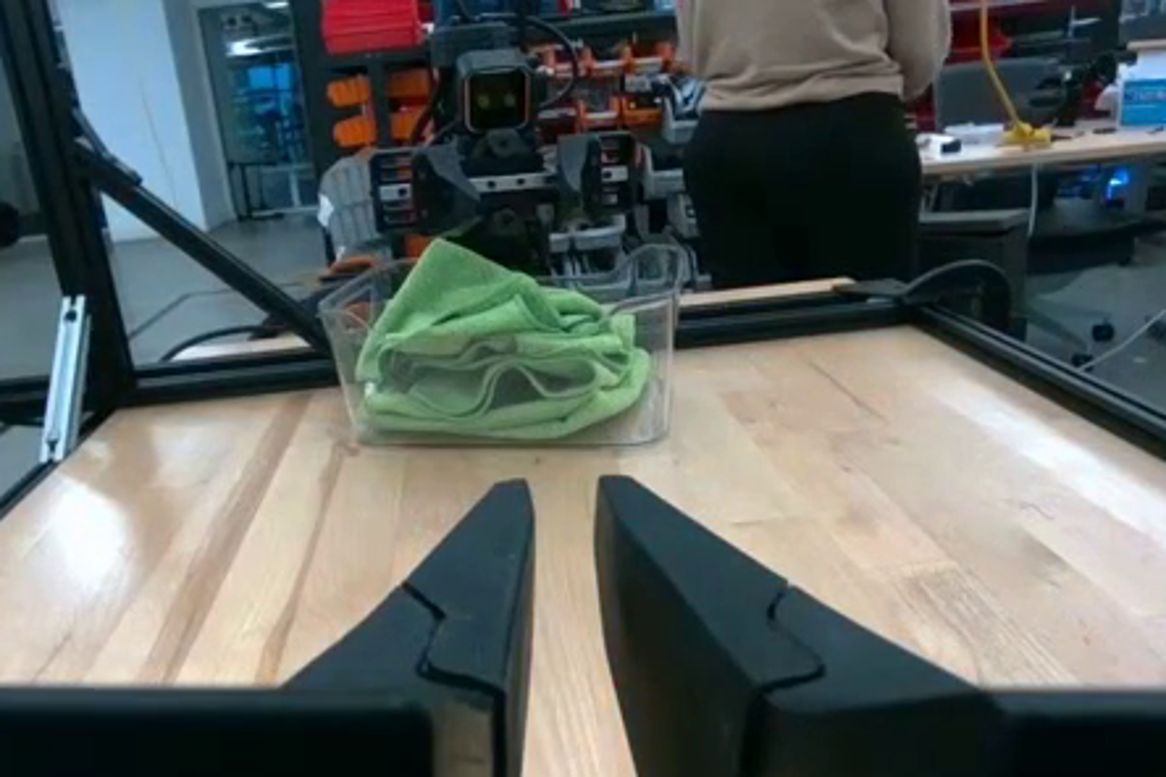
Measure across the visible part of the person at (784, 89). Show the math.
Actual size ≈ 38.0 cm
Edge pixels: (705, 89), (928, 89)
Size in pixels = 928 − 705 = 223 px
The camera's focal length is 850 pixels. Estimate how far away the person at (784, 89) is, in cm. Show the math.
Distance from the camera = focal length × actual size / size in pixels = 850 × 38.0 / 223 = 144.8 cm
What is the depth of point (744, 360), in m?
0.719
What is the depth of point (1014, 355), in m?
0.621
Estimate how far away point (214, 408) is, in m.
0.748
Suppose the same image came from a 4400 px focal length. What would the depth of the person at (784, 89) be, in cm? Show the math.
Distance from the camera = focal length × actual size / size in pixels = 4400 × 38.0 / 223 = 749.8 cm
